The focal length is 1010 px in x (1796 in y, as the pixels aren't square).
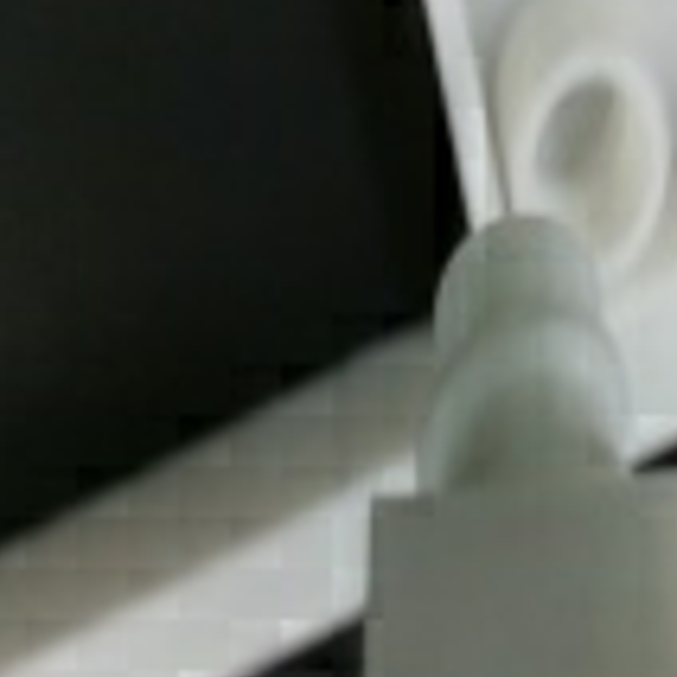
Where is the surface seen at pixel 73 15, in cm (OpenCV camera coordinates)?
(-5.5, -3.8, 22.4)

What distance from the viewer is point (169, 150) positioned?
233mm

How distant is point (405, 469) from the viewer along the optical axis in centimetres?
22.6

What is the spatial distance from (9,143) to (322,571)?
8.5 cm

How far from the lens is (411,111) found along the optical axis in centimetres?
23.1

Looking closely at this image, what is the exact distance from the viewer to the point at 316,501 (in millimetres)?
231

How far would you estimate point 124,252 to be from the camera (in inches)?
9.49

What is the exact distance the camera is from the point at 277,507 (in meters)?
0.235

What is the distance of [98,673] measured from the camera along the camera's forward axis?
0.237 meters

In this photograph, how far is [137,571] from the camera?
24.1 cm

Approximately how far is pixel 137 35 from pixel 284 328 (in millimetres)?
51

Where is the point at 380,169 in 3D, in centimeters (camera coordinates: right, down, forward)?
(1.0, -2.2, 23.5)

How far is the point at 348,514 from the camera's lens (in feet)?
0.745

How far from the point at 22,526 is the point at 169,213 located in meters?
0.062

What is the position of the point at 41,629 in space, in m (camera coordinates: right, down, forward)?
(-0.066, 0.037, 0.242)

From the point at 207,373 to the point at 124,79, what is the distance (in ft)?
0.148
